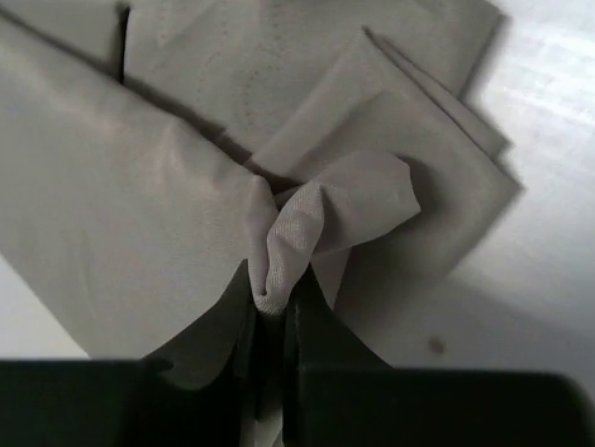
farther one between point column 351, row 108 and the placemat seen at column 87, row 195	placemat seen at column 87, row 195
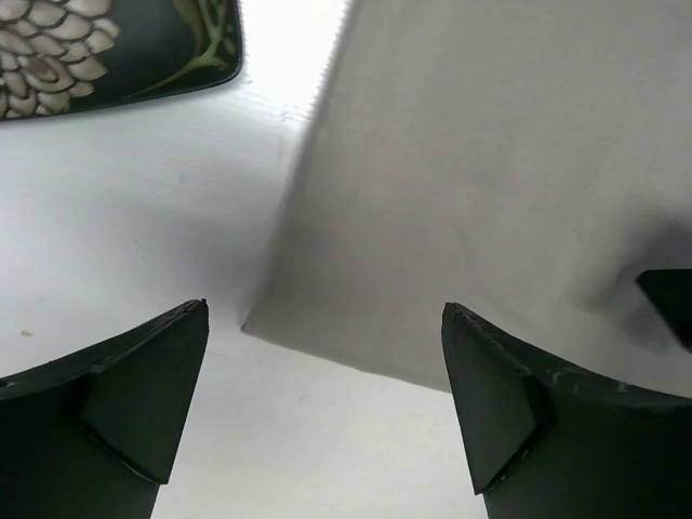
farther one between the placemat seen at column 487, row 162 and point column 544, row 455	placemat seen at column 487, row 162
